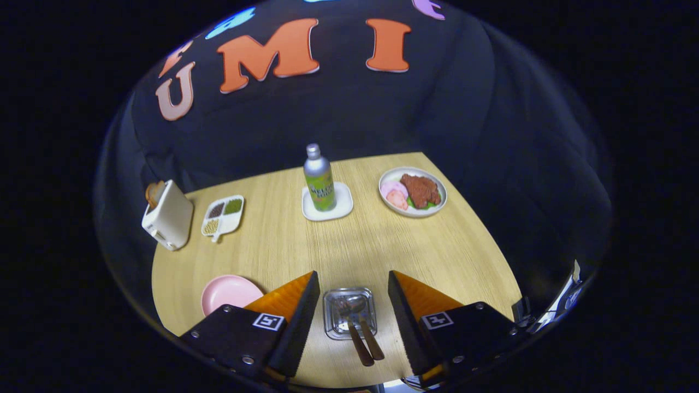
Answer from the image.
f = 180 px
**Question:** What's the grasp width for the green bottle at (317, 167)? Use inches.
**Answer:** 2in, roughly.

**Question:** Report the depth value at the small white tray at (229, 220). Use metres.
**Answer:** The camera is 0.43m from the small white tray at (229, 220).

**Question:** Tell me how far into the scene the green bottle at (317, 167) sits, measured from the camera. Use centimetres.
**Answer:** It's 36cm away.

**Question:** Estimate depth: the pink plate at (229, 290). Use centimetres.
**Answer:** It's roughly 29cm from the lens.

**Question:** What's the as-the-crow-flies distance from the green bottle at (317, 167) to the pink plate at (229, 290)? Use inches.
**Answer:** Best guess: 15in.

